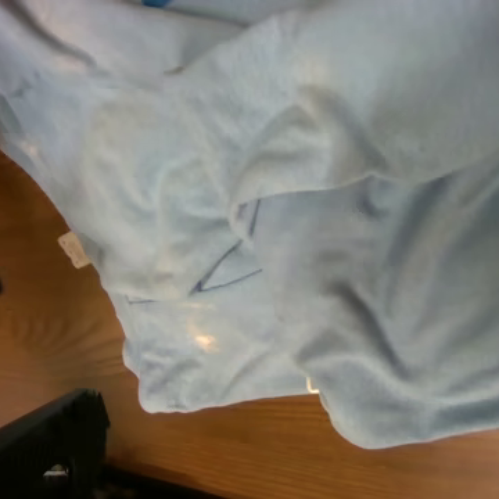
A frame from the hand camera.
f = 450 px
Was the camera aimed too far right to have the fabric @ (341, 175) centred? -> no
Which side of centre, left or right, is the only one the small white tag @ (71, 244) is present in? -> left
